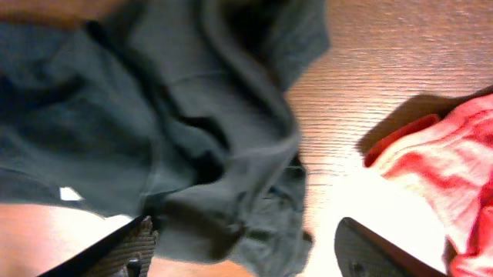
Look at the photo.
By how much, and which way, is the black garment at 148,122 off to the side of the gripper, in cm? A rough figure will do.
Close to 7 centimetres to the left.
what depth is the black garment at 148,122 at
Report lengths in cm. A rough figure will do.
Roughly 17 centimetres from the viewpoint.
vertical offset, wrist-cam image, gripper line to the black garment at 148,122
Report lengths in cm. A rough figure will do.
That's 1 centimetre up, gripper frame.
